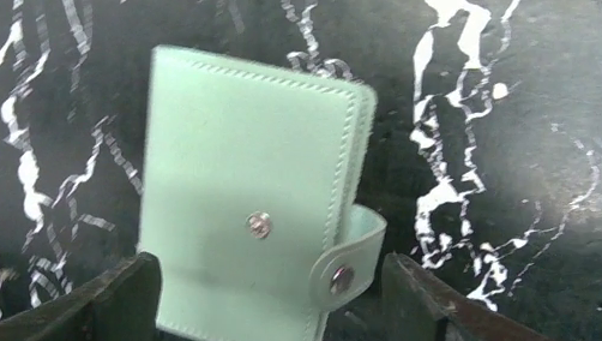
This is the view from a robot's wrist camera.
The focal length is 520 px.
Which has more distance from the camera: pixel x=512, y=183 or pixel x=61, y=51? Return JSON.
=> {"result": "pixel x=61, y=51"}
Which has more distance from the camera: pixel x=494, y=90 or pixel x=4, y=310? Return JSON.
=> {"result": "pixel x=4, y=310"}
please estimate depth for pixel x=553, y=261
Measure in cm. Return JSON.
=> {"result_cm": 17.5}
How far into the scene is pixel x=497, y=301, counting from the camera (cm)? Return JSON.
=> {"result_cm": 18.3}
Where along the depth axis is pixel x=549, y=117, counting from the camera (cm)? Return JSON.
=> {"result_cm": 16.6}
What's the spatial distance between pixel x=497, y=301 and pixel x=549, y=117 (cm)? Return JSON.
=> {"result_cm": 6.6}
